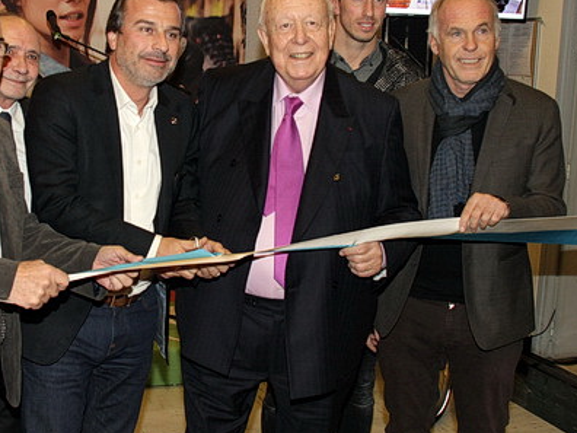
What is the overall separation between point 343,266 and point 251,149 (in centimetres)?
46

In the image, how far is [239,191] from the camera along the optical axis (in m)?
2.52

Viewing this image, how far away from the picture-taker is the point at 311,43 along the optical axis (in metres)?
2.45

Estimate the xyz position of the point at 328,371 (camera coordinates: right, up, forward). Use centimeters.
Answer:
(12, -47, 252)

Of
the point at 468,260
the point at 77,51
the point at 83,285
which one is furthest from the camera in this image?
the point at 77,51

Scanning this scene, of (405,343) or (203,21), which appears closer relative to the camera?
(405,343)

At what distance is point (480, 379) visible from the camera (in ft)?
9.41

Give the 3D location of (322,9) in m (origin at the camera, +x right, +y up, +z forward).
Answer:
(0.10, 0.64, 2.46)

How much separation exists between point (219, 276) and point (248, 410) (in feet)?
1.58

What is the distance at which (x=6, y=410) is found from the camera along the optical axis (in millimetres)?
2554

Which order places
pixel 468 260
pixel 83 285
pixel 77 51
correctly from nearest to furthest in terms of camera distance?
1. pixel 83 285
2. pixel 468 260
3. pixel 77 51

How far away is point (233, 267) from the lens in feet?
8.13

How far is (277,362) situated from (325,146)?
69 cm

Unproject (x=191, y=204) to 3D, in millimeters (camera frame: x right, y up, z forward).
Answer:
(-321, 38, 2631)

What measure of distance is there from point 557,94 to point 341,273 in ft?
12.1

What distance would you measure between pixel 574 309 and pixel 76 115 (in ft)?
15.2

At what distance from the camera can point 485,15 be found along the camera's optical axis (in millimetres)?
2754

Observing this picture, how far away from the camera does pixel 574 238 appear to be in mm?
2881

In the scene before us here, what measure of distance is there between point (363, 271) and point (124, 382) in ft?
2.74

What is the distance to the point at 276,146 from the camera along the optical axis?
8.35ft

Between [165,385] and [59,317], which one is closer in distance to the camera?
[59,317]

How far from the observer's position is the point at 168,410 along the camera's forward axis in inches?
188
